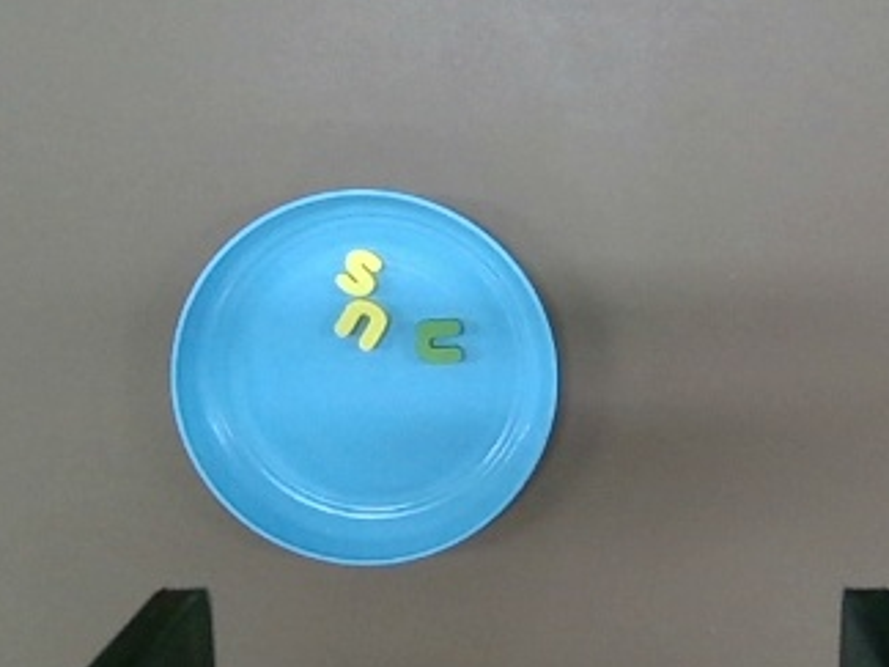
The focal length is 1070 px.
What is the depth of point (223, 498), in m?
0.552
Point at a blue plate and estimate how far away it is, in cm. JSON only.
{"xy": [360, 457], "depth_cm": 56.9}
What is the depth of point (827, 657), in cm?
59.9
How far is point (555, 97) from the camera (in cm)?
56.6
